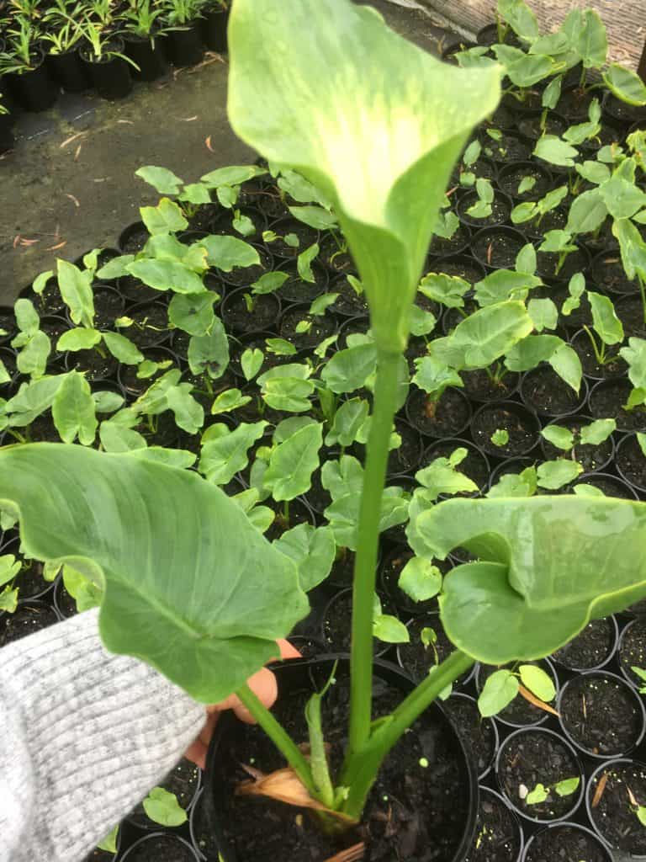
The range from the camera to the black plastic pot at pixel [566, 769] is 0.87 meters.
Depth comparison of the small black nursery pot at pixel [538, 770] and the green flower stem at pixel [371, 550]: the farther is the small black nursery pot.
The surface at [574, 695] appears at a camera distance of 0.90 meters.
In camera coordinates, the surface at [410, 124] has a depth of 0.55 meters.
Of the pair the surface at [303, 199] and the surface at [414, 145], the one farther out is the surface at [303, 199].
